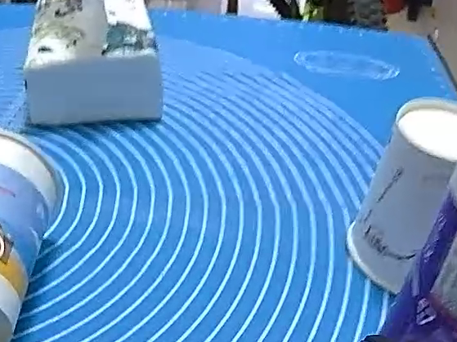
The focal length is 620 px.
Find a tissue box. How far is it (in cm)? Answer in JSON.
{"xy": [81, 77], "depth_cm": 38.7}
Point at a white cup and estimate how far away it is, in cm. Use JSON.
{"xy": [431, 129], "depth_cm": 25.6}
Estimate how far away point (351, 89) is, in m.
0.467
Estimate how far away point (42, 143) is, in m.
0.396
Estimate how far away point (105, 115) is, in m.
0.408
